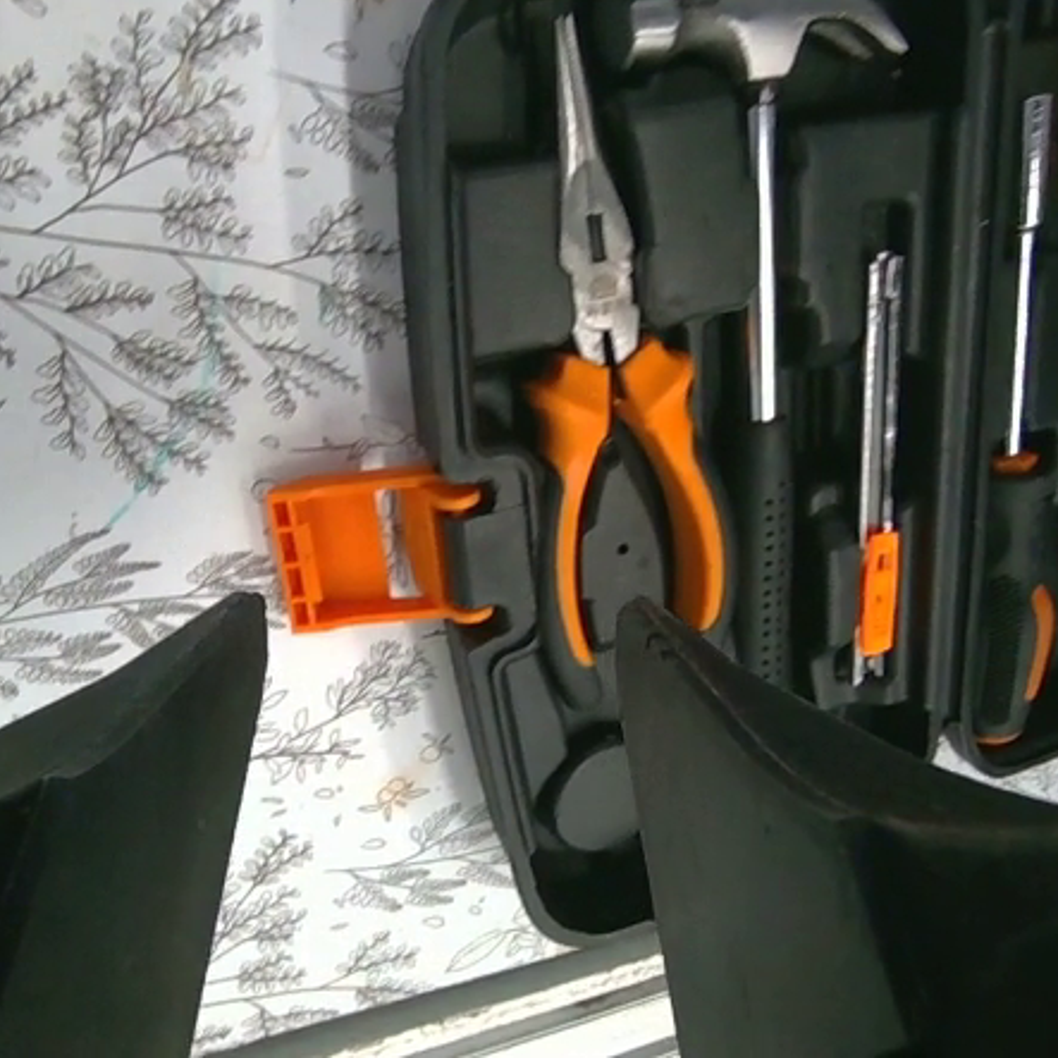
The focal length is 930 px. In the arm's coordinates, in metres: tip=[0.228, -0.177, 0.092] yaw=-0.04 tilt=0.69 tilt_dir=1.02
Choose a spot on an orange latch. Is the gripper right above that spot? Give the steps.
Orange latch: at (323, 519)
Where the gripper would land: (323, 495)
Offset right in the picture ≈ 0.001 m
Offset up in the picture ≈ -0.007 m
Picture right, in the arm's axes = (cos(yaw), sin(yaw)) = (cos(-0.04), sin(-0.04)) = (0.999, -0.040)
Picture up, in the arm's axes = (-sin(yaw), cos(yaw)) = (0.040, 0.999)
Move = offset right · picture right + offset up · picture up = 0.001 · (0.999, -0.040) + (-0.007) · (0.040, 0.999) = (0.001, -0.007) m
New position = tip + move = (0.228, -0.177) + (0.001, -0.007) = (0.229, -0.184) m
Distance to move = √(0.001² + (-0.007)²) = 0.007 m
Lined up (within 0.02 m)? 0.007 < 0.02, so yes
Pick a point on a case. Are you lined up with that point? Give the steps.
Case: at (896, 149)
Where the gripper would land: (323, 495)
Offset right in the picture ≈ 0.138 m
Offset up in the picture ≈ 0.079 m
Picture right, in the arm's axes = (cos(yaw), sin(yaw)) = (cos(-0.04), sin(-0.04)) = (0.999, -0.040)
Picture up, in the arm's axes = (-sin(yaw), cos(yaw)) = (0.040, 0.999)
Move = offset right · picture right + offset up · picture up = 0.138 · (0.999, -0.040) + 0.079 · (0.040, 0.999) = (0.141, 0.073) m
New position = tip + move = (0.228, -0.177) + (0.141, 0.073) = (0.369, -0.104) m
Distance to move = √(0.141² + 0.073²) = 0.159 m
Lined up (within 0.02 m)? 0.159 ≥ 0.02, so no
